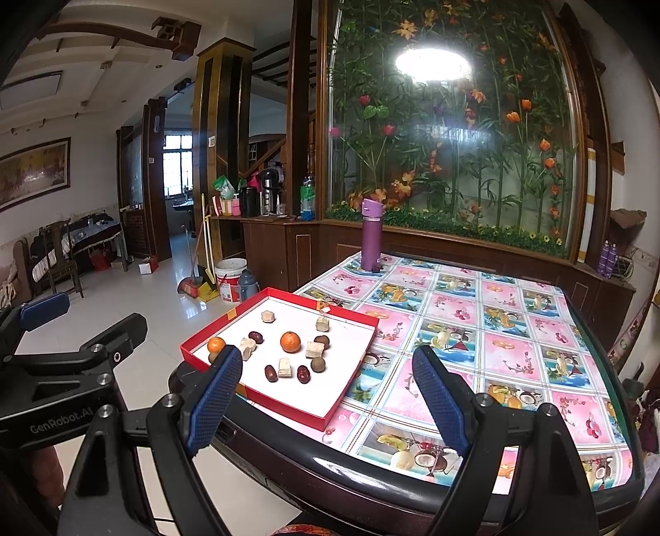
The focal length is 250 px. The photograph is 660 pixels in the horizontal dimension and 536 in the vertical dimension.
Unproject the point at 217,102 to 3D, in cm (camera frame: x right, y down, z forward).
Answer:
(-96.0, -154.4, 168.0)

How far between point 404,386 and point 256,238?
169.6 centimetres

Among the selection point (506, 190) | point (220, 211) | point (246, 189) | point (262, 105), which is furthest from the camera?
point (262, 105)

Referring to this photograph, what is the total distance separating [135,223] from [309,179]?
10.808 feet

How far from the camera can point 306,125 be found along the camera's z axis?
167.3 cm

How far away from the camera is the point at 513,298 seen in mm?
592

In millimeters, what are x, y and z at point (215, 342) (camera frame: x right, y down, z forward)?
(-178, 103, 369)

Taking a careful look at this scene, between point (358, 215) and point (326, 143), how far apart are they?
1.803 feet

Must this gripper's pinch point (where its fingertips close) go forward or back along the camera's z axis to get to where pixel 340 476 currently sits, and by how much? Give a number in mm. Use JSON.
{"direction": "forward", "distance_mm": 78}

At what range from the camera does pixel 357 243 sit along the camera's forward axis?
5.436 feet

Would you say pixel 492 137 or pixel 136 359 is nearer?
pixel 492 137

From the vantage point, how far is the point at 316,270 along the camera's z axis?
1.87 metres

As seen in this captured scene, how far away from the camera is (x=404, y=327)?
0.49 meters

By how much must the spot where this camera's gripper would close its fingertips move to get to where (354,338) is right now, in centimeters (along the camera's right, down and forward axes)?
(4.8, 7.2, 32.3)

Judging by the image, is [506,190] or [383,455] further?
[506,190]

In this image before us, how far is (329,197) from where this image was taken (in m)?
1.72

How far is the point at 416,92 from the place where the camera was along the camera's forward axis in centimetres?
120.5

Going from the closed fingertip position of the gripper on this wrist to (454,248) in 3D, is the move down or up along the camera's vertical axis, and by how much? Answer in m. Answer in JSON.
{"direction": "up", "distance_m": 0.215}

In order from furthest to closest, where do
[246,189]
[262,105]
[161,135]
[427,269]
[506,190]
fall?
[262,105] > [161,135] > [246,189] > [506,190] > [427,269]

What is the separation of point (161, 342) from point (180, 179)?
464.4 cm

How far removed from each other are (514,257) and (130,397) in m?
2.37

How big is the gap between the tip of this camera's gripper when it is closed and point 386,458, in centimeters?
20.4

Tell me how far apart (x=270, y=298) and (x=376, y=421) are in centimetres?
36.4

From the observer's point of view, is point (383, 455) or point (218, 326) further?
point (218, 326)

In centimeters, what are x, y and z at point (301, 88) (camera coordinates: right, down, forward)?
(-19.0, -142.7, 150.5)

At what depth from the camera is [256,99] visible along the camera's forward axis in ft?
11.77

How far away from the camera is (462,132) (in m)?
1.18
